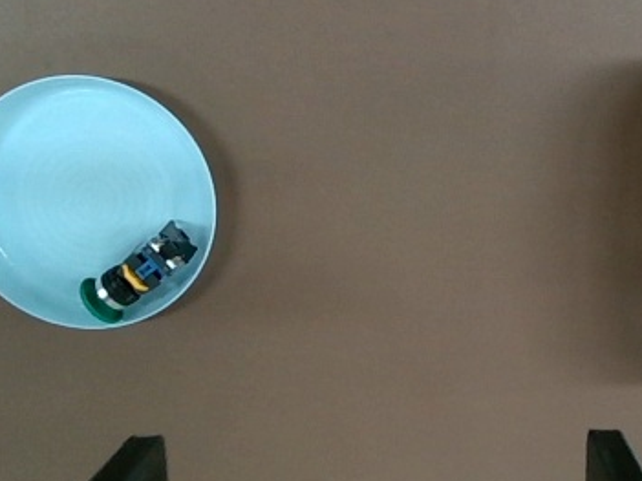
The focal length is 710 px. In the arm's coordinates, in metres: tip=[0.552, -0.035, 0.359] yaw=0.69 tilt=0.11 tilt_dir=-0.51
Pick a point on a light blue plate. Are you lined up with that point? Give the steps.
Light blue plate: pixel (74, 169)
Spot straight below the gripper: (391, 167)
Gap right in the picture ≈ -0.231 m
Gap up in the picture ≈ 0.005 m
Picture right, in the arm's axes = (cos(yaw), sin(yaw)) = (cos(0.69), sin(0.69)) = (0.771, 0.637)
Picture up, in the arm's axes = (-sin(yaw), cos(yaw)) = (-0.637, 0.771)
Move = gap right × picture right + gap up × picture up = -0.231 × (0.771, 0.637) + 0.005 × (-0.637, 0.771) = (-0.181, -0.143) m
Target = tip + move = (0.552, -0.035) + (-0.181, -0.143) = (0.371, -0.178) m
Distance to move = √((-0.181)² + (-0.143)²) = 0.231 m
Lined up (within 0.02 m)? 0.231 ≥ 0.02, so no
